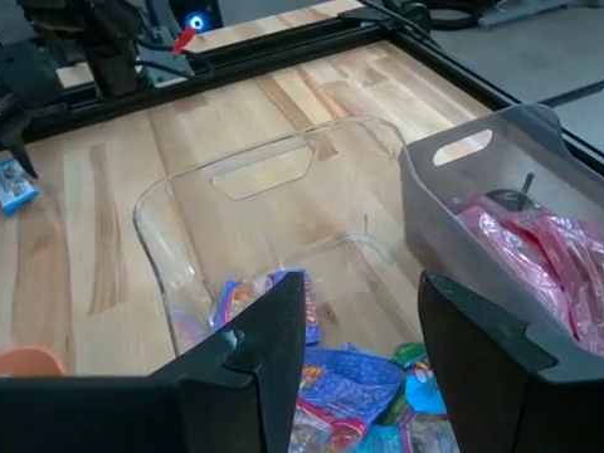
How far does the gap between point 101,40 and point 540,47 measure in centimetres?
248.0

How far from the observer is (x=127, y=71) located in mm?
490

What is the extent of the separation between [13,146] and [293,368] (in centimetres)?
42.4

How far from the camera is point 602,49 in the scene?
211.6cm

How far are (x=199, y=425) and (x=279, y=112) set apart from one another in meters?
0.471

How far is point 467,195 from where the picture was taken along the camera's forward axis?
33.8cm

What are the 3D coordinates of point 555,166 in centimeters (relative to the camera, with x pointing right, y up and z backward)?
(20.7, 4.9, -31.7)

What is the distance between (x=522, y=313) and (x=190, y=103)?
44.8 cm

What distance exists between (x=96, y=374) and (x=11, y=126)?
242mm

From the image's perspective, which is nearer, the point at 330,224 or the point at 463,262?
the point at 463,262

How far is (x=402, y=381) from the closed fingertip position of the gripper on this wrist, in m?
0.128

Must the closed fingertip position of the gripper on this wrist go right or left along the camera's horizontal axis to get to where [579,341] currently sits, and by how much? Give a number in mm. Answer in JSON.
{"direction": "right", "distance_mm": 150}

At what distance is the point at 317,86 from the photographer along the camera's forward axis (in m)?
0.515

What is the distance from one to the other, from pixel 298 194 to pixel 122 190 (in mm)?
177

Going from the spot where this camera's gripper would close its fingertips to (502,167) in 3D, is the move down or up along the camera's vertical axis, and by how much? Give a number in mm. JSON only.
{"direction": "up", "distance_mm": 68}

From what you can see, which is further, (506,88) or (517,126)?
(506,88)

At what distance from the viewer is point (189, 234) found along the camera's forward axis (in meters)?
0.364

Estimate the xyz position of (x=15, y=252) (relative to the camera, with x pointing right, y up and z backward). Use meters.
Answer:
(-0.248, -0.022, -0.374)

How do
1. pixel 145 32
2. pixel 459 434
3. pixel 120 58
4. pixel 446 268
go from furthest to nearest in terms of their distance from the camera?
pixel 145 32, pixel 120 58, pixel 446 268, pixel 459 434

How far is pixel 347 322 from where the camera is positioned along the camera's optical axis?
0.288 meters

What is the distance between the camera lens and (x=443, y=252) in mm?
264

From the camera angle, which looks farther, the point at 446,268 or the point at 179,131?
the point at 179,131

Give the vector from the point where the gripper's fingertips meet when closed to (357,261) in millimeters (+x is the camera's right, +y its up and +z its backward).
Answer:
(26, -9, -215)

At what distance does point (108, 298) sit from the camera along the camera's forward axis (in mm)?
328

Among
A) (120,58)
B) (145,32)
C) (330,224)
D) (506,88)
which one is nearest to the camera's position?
(330,224)

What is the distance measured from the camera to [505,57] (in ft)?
7.084

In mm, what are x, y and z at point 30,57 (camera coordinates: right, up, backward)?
(-238, 149, -377)
